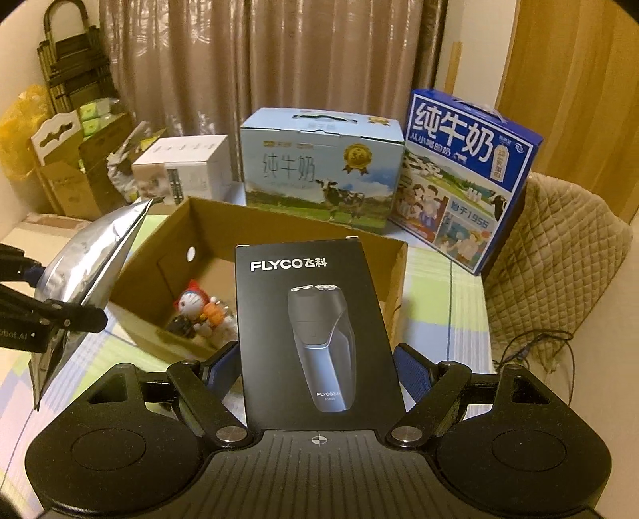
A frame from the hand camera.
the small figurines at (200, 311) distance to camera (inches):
14.1
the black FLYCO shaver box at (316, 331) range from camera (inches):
5.0
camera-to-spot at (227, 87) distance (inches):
47.9
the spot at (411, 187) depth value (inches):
20.1
